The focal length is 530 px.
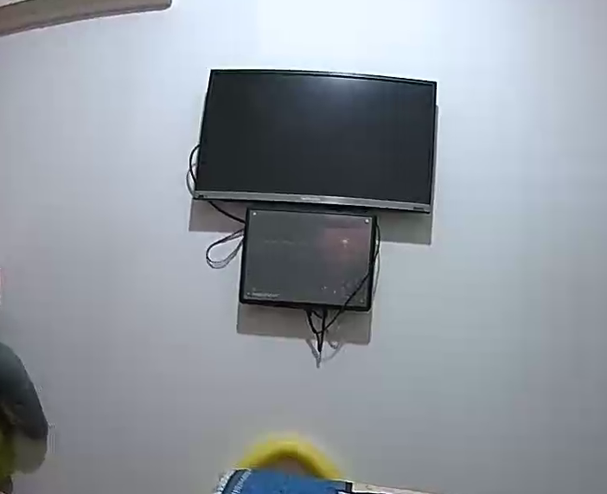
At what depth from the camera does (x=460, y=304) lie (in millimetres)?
1627

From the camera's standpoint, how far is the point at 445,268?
1644 mm

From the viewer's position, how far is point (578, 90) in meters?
1.697

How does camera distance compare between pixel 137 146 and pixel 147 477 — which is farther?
pixel 137 146

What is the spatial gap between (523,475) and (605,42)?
1.655 metres

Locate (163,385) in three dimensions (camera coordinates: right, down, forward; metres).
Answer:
(-0.462, 0.434, 1.652)

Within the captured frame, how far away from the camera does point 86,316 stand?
1.692 m

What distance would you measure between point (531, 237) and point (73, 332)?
1.568 m

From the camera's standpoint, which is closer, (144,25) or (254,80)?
(254,80)

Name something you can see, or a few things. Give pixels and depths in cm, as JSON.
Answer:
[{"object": "smaller screen", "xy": [309, 255], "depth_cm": 159.7}, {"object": "dark television", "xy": [316, 138], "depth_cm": 164.4}]

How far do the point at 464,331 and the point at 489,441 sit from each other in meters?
0.377

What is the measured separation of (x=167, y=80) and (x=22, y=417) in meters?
1.238

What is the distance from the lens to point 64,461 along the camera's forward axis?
163.8 cm

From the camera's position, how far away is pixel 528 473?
1.551m

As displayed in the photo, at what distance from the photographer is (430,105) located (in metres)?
1.641

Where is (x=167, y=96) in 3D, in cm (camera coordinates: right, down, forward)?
(-47.5, -53.6, 176.8)

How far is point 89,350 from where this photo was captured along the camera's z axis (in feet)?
5.505
